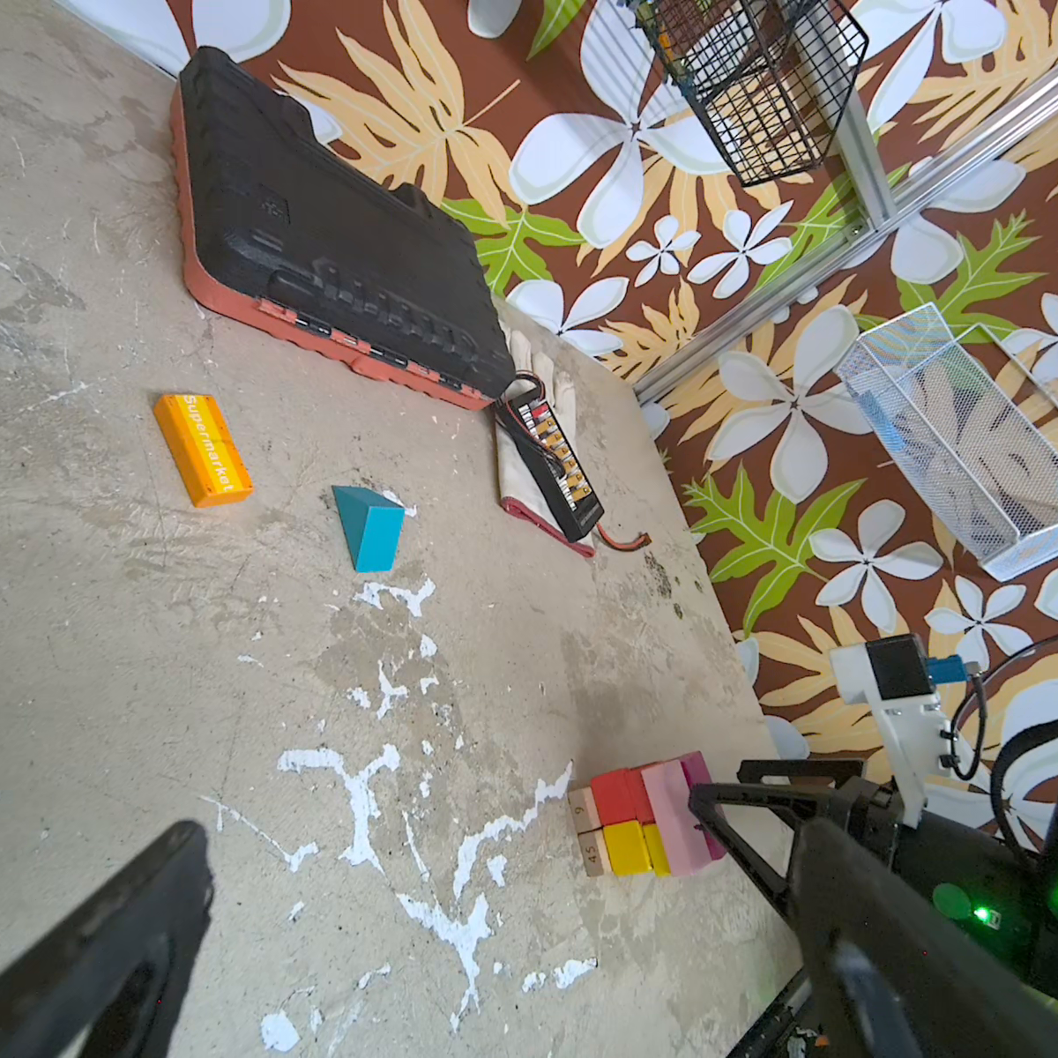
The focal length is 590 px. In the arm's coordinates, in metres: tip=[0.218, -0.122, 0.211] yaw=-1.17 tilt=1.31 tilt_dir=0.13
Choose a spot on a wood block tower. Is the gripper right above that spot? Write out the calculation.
Wood block tower: at (643, 821)
Where the gripper would land: (78, 988)
Gap right in the image ≈ 0.281 m
Gap up in the image ≈ 0.097 m
Image right, in the arm's axes = (cos(yaw), sin(yaw)) = (cos(-1.17), sin(-1.17)) = (0.390, -0.921)
Image up, in the arm's axes = (-sin(yaw), cos(yaw)) = (0.921, 0.390)
Move = gap right × image right + gap up × image up = 0.281 × (0.390, -0.921) + 0.097 × (0.921, 0.390) = (0.199, -0.221) m
Goal = tip + move = (0.218, -0.122) + (0.199, -0.221) = (0.417, -0.343) m
Distance to move = √(0.199² + (-0.221)²) = 0.297 m
Lined up (within 0.02 m)? 0.297 ≥ 0.02, so no
